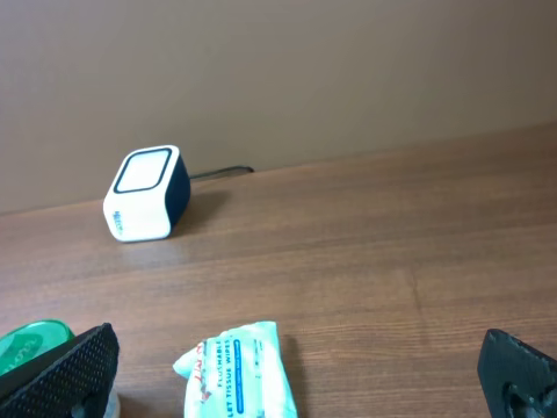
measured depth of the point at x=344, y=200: 0.490 meters.
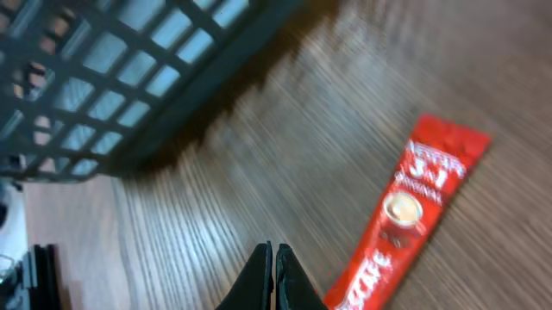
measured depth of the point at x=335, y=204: 0.180 meters.
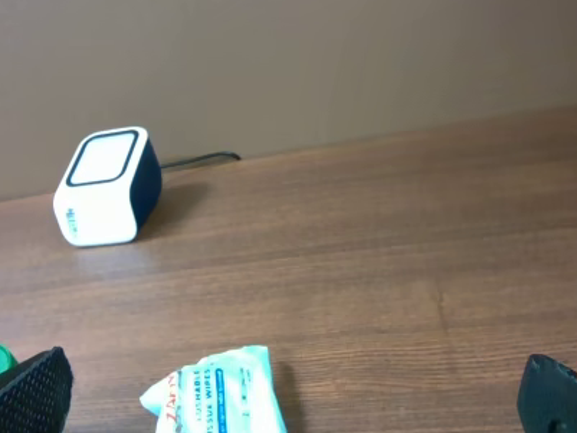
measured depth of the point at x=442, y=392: 0.273 meters.
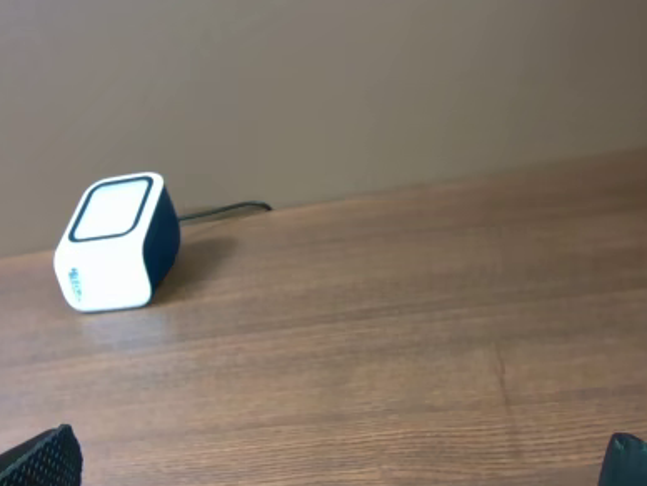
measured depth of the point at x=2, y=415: 0.404 meters.
